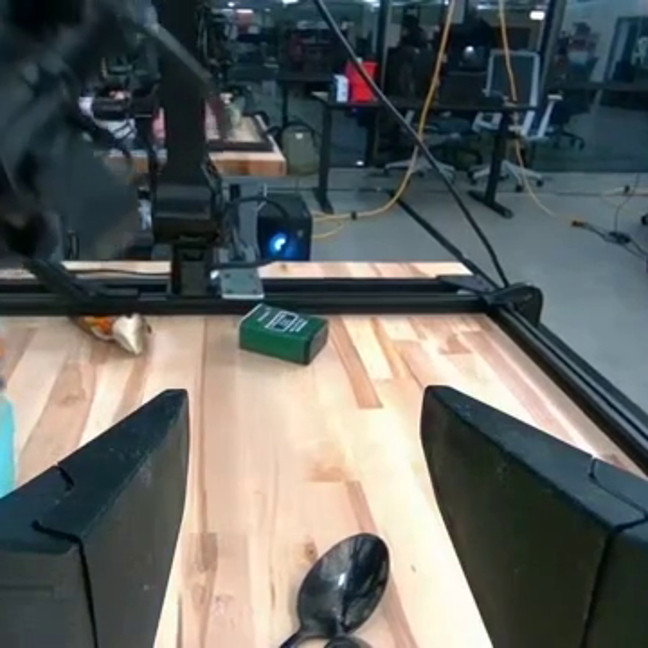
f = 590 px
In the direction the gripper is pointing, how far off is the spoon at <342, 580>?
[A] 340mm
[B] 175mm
B
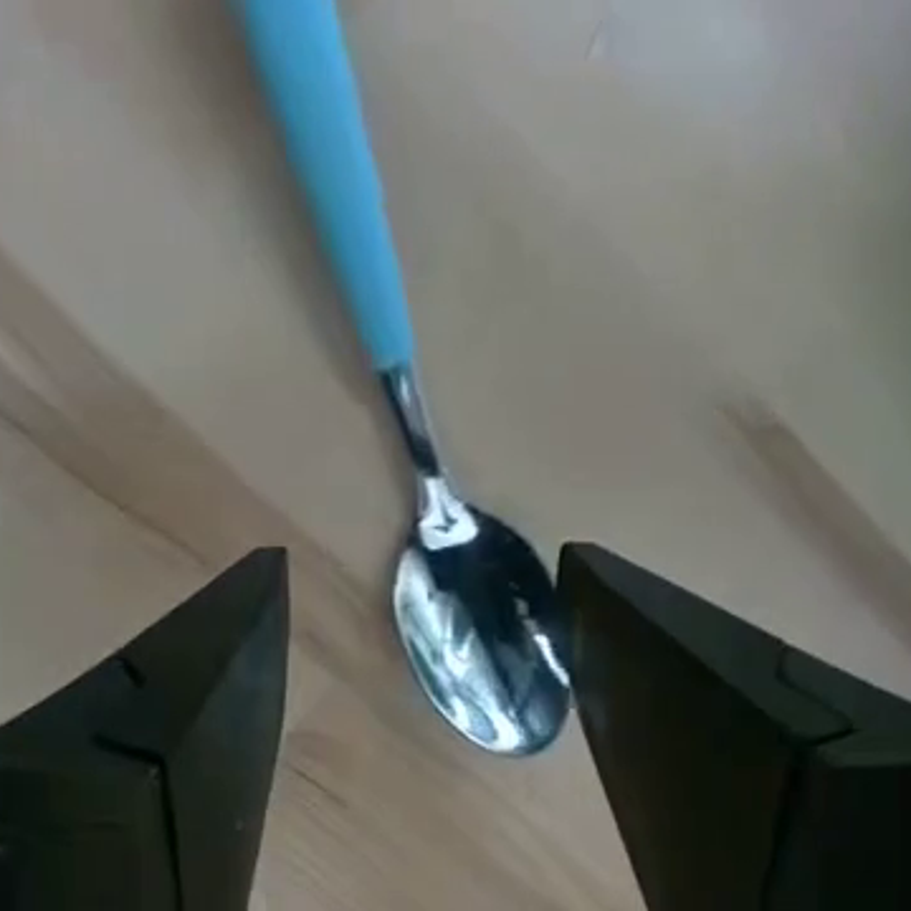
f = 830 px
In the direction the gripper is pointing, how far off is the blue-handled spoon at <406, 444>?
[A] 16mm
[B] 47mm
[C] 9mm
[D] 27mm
B
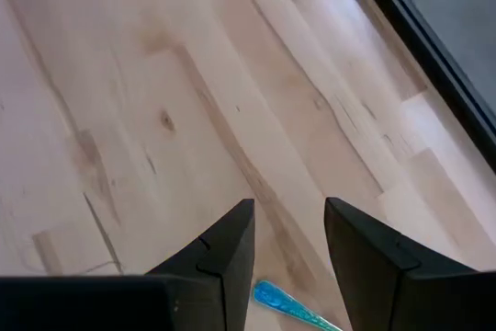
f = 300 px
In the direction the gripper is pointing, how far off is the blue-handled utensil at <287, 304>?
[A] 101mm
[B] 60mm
A
